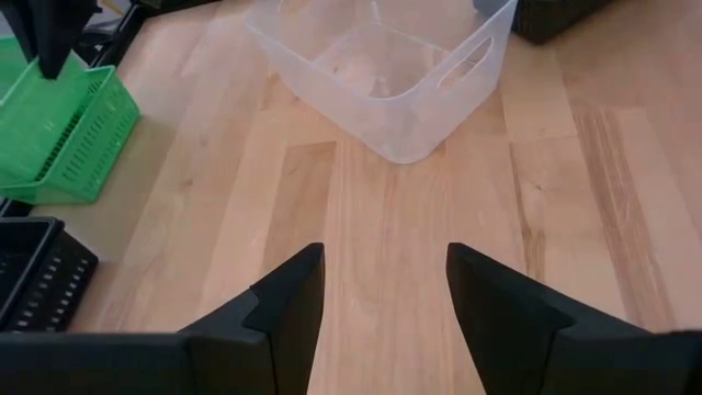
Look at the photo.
- Which half of the photo should I crop off to remove the green basket at 77,168, right or left?
- left
- Would the right arm have the shorter reach to the black basket at 47,262, if arms stood at the photo's left and right edges?
- no
